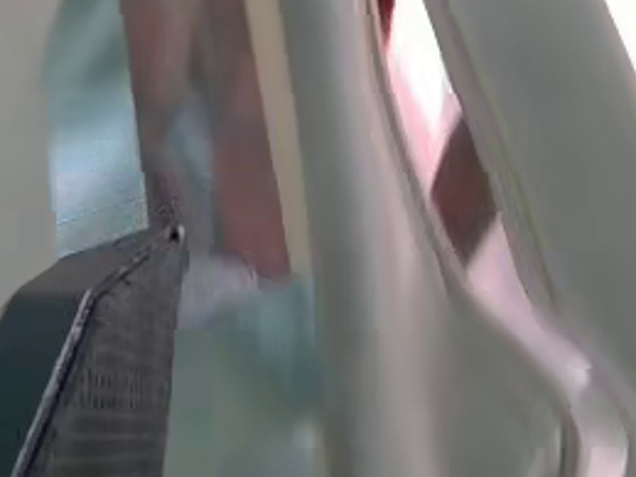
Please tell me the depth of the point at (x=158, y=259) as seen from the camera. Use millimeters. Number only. 93
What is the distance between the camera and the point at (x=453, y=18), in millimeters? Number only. 185
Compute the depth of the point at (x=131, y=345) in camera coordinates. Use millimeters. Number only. 83
